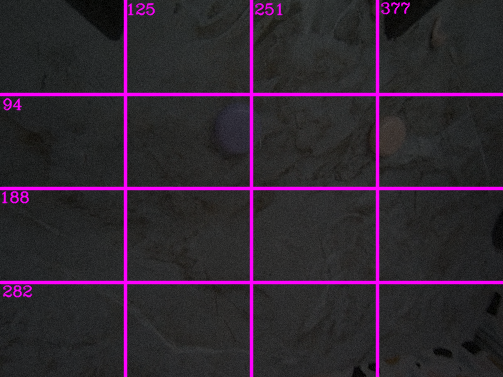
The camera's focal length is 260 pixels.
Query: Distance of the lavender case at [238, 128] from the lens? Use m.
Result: roughly 0.270 m
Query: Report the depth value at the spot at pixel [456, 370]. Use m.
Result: roughly 0.589 m
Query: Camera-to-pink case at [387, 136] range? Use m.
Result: roughly 0.332 m
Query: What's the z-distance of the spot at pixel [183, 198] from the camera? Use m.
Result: roughly 0.300 m
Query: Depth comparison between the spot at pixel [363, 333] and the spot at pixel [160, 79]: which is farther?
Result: the spot at pixel [363, 333]
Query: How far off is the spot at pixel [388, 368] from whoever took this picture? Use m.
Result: roughly 0.566 m
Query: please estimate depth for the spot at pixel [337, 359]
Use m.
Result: roughly 0.499 m
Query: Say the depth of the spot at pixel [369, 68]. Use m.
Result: roughly 0.312 m
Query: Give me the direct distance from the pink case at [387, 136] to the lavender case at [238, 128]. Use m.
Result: roughly 0.197 m
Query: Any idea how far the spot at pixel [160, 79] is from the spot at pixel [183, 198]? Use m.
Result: roughly 0.120 m
